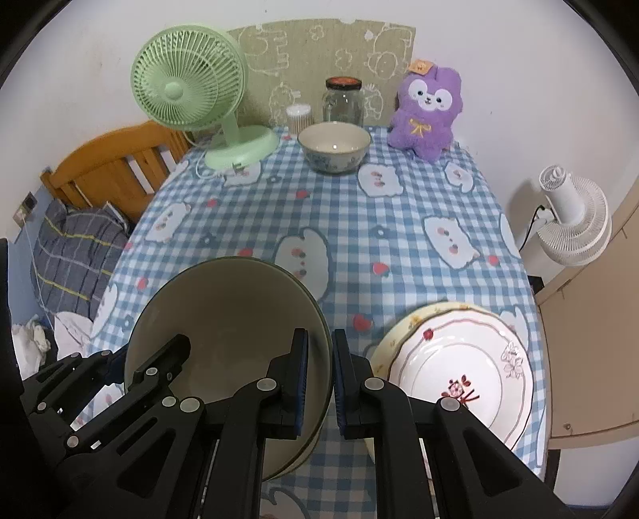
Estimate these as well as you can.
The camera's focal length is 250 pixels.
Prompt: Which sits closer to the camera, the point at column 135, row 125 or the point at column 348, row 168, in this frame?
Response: the point at column 348, row 168

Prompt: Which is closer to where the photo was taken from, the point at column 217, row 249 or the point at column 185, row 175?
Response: the point at column 217, row 249

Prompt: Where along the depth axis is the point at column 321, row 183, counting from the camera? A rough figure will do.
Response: 40 centimeters

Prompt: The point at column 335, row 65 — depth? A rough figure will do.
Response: 38 centimeters

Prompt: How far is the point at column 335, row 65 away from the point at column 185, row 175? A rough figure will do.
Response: 40 centimeters

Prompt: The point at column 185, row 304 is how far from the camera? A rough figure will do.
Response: 14 centimeters

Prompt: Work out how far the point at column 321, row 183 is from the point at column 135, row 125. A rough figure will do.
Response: 61 centimeters

